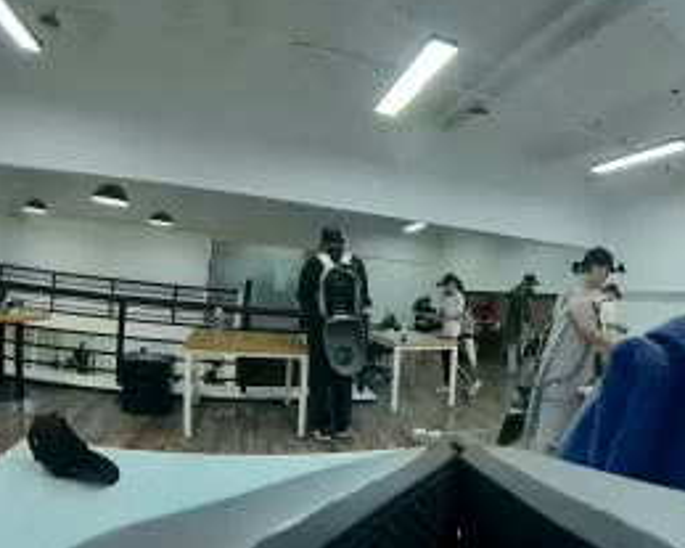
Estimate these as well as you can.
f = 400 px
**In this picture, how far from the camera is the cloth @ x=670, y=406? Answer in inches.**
4.2 in.

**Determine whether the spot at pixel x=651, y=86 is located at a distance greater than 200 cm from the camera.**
Yes.

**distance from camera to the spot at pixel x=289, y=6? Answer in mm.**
3147 mm.

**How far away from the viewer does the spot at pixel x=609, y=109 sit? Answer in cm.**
338.8 cm.

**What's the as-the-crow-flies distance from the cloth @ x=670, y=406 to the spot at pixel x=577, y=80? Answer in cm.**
411.7 cm.

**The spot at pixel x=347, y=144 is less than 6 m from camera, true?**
Yes.

